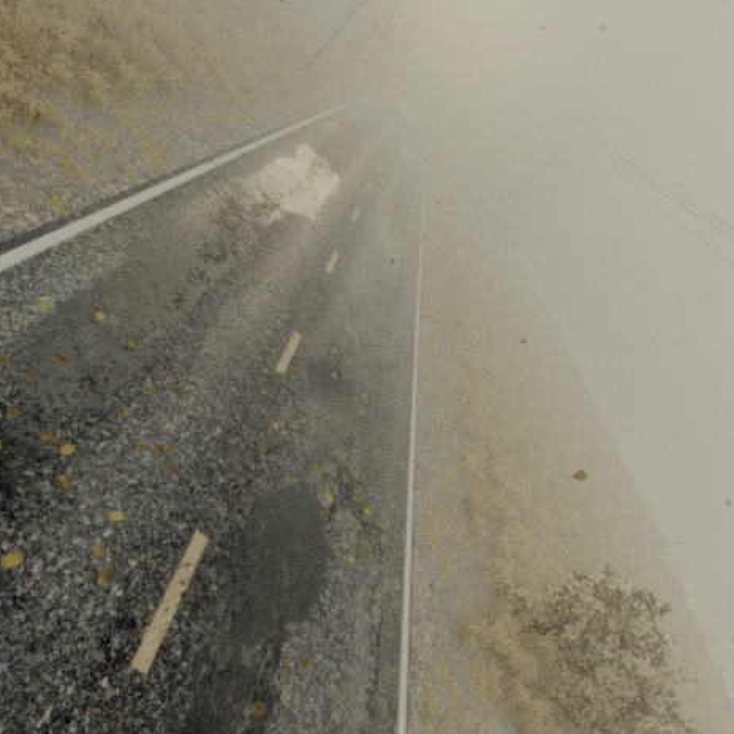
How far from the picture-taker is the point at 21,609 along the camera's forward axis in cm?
441

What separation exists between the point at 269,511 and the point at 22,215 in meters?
5.19

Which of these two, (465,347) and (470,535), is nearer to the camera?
(470,535)

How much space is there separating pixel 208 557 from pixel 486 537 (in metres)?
7.87

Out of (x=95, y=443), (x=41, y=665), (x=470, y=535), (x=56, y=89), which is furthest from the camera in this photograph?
(x=470, y=535)

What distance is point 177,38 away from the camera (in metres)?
14.5

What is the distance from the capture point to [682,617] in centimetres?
2074

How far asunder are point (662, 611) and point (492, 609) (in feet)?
10.6

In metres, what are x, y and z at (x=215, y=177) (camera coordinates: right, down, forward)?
(-3.38, -4.30, 11.72)

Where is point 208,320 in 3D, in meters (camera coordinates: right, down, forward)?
(-2.53, -0.76, 8.40)

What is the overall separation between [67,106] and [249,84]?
969 cm

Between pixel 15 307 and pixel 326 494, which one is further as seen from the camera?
pixel 326 494

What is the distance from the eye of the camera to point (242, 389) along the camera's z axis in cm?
802

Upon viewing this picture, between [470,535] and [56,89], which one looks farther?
[470,535]

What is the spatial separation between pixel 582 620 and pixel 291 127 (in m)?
18.0

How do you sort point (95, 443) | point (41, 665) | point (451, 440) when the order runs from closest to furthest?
point (41, 665)
point (95, 443)
point (451, 440)

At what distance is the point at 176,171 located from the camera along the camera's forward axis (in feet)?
35.4

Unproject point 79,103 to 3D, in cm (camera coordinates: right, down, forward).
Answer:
(-523, -486, 967)

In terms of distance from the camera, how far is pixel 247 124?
15.9m

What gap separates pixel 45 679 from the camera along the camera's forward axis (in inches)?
168

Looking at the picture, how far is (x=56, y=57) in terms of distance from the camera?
9.74 m

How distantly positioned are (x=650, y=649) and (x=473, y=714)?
367cm

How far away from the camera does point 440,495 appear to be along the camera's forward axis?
11.4 meters
